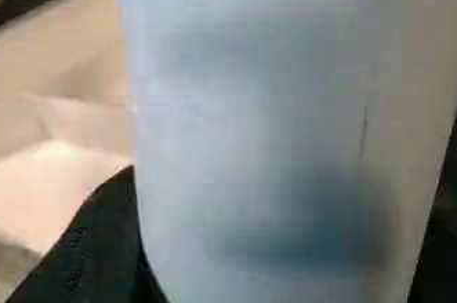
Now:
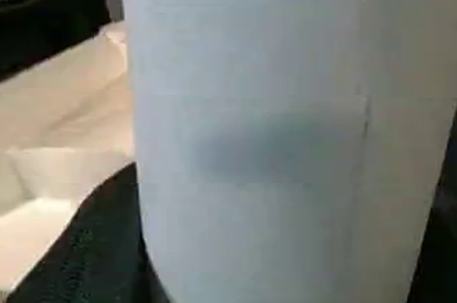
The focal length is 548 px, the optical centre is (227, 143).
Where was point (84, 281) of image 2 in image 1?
on the gripper
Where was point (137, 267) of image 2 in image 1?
on the gripper
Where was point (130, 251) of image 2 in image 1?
on the gripper
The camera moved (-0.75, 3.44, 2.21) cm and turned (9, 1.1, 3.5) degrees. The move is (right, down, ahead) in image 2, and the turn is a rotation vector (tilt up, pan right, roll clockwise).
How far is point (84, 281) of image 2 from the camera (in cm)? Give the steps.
Match in image 1: it moves with the camera, so can't triangulate
Depth: about 6.5 cm
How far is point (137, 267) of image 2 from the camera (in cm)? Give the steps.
Match in image 1: it moves with the camera, so can't triangulate
Depth: about 6.9 cm
